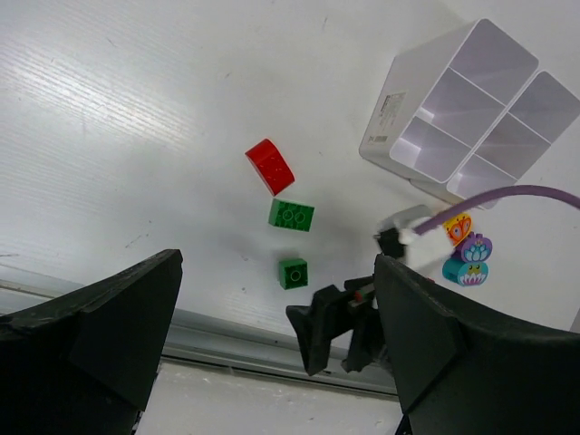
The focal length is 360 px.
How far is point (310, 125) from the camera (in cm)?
43.5
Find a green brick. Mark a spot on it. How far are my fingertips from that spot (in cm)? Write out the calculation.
Where the fingertips would meet: pixel (275, 260), depth ≈ 14.9 cm
Green brick: pixel (286, 215), depth ≈ 42.5 cm
Forward = object depth - fingertip depth = 42.5 - 14.9 = 27.6 cm
Right of the fingertips ≈ 0.2 cm
Down from the fingertips ≈ -2.3 cm
Straight-line distance = sqrt(forward^2 + right^2 + down^2) = sqrt(27.6^2 + 0.2^2 + (-2.3)^2) = 27.7 cm
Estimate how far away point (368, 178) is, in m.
0.478
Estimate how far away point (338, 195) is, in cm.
46.7
